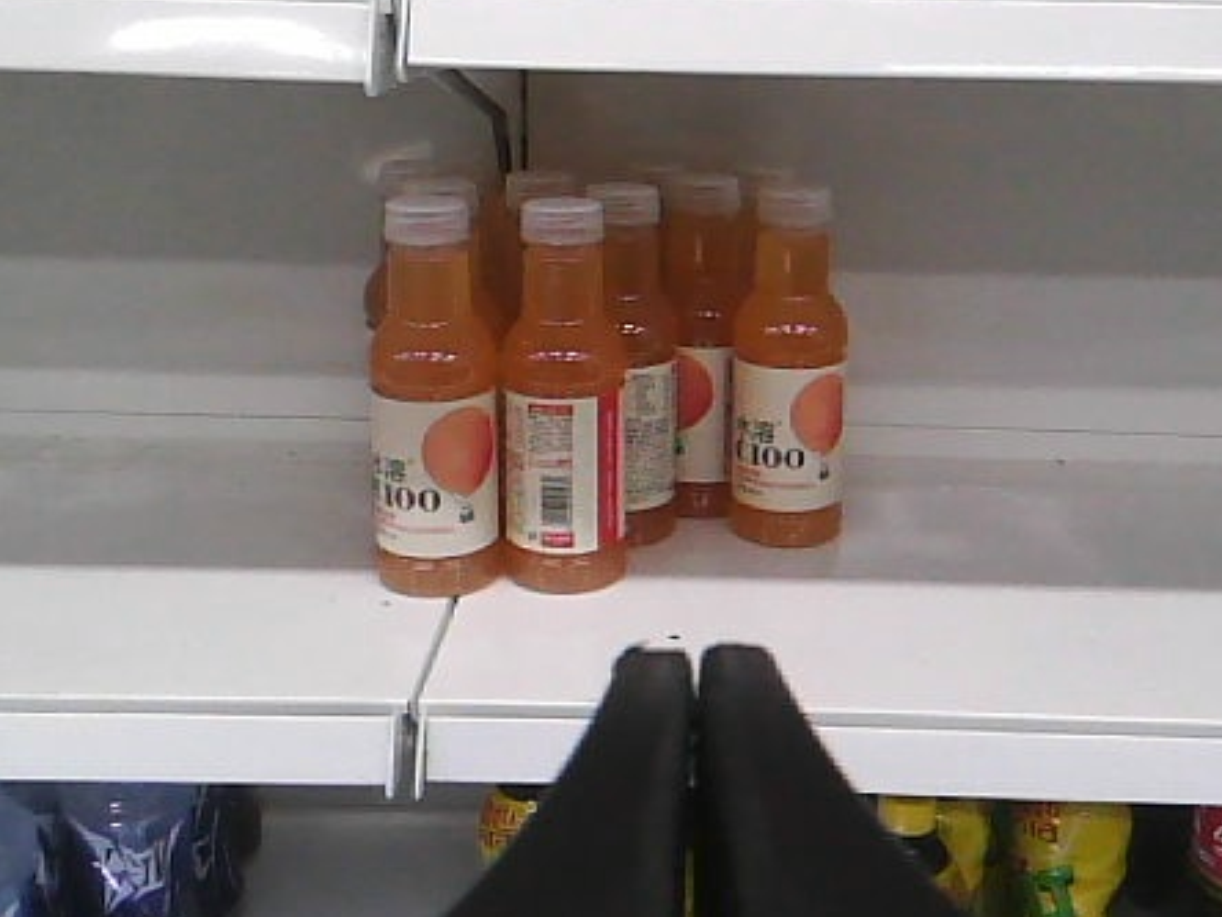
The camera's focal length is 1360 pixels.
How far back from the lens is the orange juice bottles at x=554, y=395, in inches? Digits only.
26.0

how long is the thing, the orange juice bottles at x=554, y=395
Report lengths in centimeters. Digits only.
19.7

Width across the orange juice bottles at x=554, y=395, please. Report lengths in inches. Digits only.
2.2

